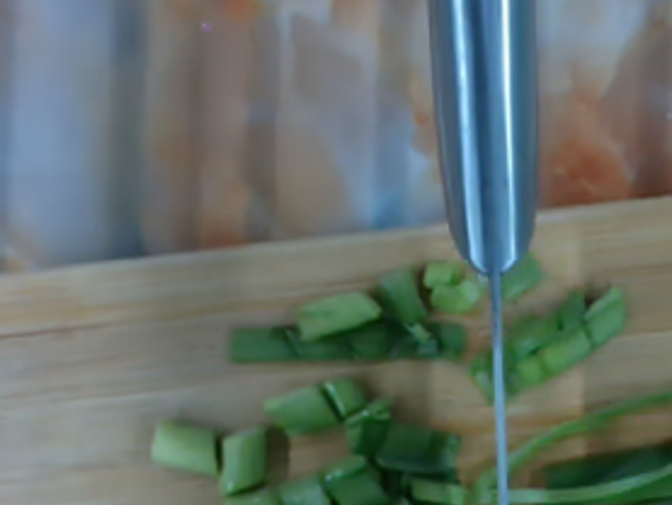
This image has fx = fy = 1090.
Point (134, 142) — depth?
About 35.2 cm
Please tell me the depth of point (593, 6) as seen from the camera.
About 33.1 cm
So how far away from us is point (277, 263) in this picture?
About 32.8 cm
